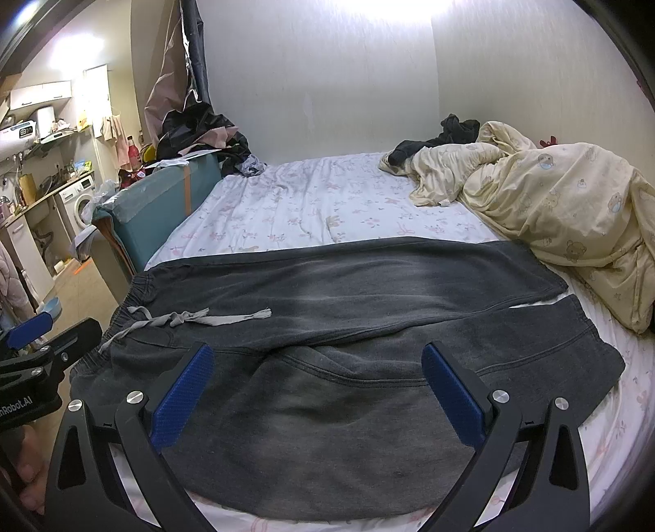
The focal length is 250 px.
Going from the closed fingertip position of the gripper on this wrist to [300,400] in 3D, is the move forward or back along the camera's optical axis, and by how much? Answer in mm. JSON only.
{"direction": "forward", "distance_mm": 148}

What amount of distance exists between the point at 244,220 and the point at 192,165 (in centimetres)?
40.0

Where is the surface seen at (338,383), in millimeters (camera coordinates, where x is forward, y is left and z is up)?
(284, -25, -134)

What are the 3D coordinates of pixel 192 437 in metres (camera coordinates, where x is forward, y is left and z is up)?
(0.231, 0.154, -0.202)

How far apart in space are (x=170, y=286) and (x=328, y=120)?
1.41 metres

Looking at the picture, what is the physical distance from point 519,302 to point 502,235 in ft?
0.92

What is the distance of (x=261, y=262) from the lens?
530 millimetres

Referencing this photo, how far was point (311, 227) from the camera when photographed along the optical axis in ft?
2.19

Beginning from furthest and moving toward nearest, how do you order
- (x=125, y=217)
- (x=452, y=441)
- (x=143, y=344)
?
(x=125, y=217) > (x=143, y=344) > (x=452, y=441)

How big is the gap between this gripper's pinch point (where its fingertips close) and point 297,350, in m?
0.20

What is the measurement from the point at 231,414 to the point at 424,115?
1895mm

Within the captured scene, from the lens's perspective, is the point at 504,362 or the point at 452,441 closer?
the point at 452,441

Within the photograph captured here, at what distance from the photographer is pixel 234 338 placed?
353 millimetres

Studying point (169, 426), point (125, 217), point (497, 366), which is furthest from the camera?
point (125, 217)

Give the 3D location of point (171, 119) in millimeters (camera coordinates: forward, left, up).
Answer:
(883, 696, 728)

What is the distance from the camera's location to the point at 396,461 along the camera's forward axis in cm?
20.1

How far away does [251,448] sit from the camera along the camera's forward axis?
0.23 meters

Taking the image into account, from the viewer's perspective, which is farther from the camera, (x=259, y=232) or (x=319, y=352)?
(x=259, y=232)

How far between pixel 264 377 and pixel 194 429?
118mm

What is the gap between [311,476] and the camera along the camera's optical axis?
200 mm

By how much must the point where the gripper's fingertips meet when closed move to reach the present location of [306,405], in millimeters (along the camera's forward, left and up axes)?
(142, 15, -122)

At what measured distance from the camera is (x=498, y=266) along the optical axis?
17.09 inches

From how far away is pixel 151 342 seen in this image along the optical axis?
0.34 meters

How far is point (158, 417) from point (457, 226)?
0.71m

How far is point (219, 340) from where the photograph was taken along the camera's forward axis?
0.35m

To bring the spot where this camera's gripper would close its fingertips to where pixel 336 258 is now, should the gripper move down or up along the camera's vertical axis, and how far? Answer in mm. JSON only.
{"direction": "up", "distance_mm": 67}
